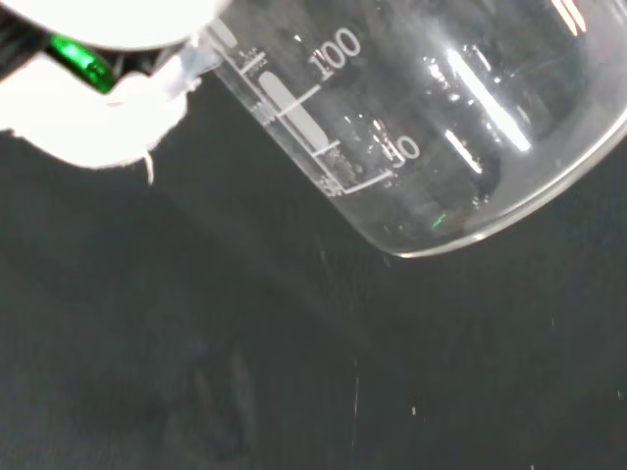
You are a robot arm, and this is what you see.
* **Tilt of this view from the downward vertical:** 18 degrees
